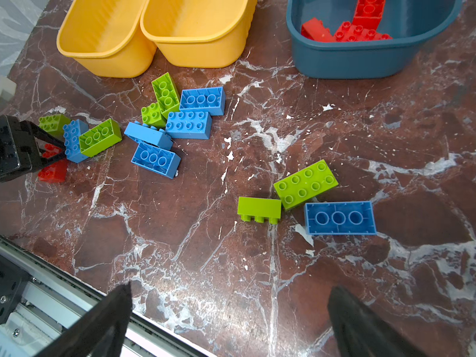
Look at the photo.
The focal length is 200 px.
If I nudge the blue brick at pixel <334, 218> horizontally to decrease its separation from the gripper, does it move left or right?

left

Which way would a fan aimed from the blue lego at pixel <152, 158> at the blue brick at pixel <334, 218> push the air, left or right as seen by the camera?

right

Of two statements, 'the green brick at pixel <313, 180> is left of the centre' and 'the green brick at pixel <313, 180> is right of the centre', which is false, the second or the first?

the first

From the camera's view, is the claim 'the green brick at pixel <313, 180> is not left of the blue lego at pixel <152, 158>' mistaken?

no

